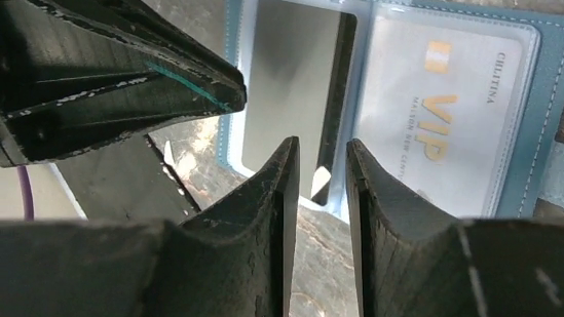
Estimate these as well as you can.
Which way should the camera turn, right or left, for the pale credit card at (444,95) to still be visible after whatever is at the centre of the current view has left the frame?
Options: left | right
right
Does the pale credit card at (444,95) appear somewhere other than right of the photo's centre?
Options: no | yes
no
